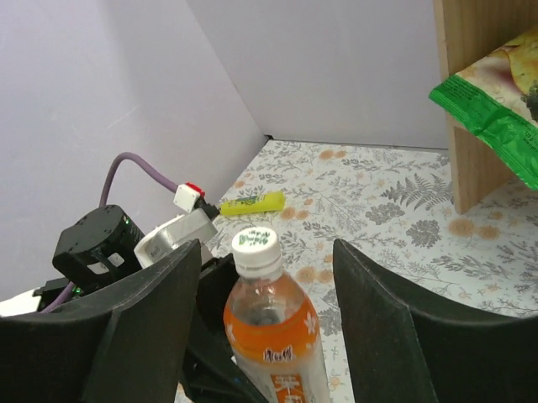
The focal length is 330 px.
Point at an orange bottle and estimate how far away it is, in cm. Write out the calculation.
Pixel: (271, 325)
Endpoints: (225, 324), (315, 311)
Apparent size = √((315 − 225)² + (324 − 311)²) = 91 px
Real size ≈ 6.0 cm
Distance = focal length × real size ÷ apparent size = 330 × 6.0 ÷ 91 = 21.8 cm
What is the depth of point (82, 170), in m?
0.697
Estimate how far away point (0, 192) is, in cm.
60.0
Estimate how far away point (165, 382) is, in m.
0.098
